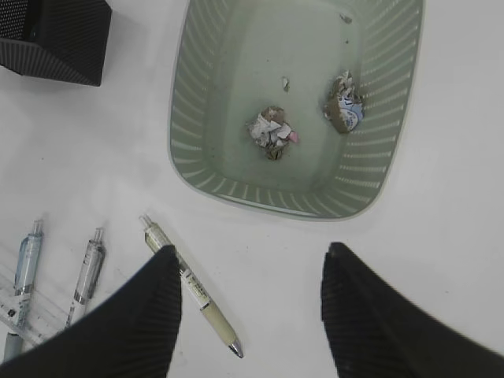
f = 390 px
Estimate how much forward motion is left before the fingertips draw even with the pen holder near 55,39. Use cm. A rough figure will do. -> 17 centimeters
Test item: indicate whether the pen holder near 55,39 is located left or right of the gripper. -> left
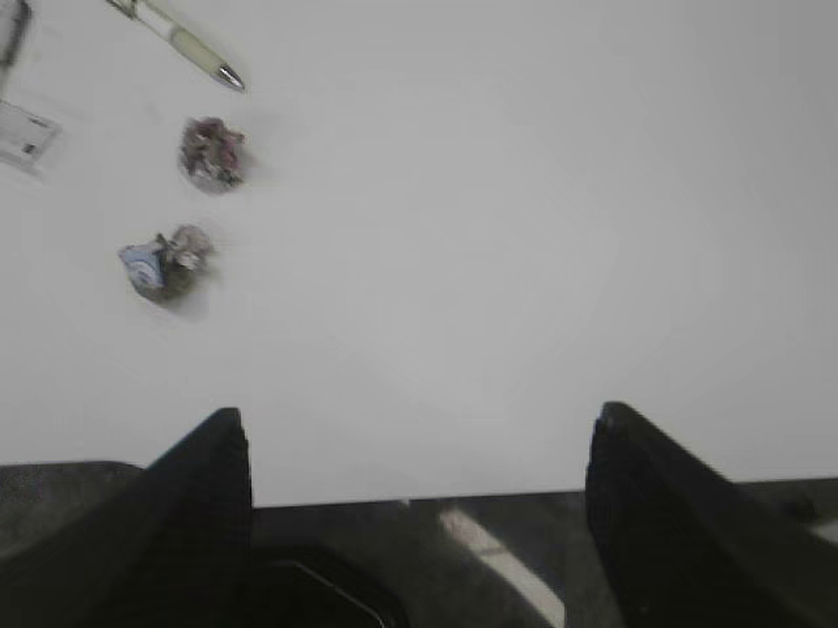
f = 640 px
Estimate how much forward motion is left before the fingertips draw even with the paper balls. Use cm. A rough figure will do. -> 22 centimeters
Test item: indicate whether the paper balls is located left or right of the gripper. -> left
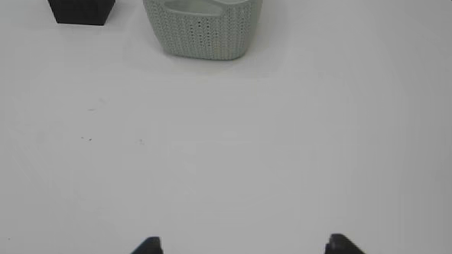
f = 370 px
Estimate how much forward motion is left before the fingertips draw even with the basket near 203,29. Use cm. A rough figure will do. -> 40 centimeters
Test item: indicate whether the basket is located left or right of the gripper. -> left
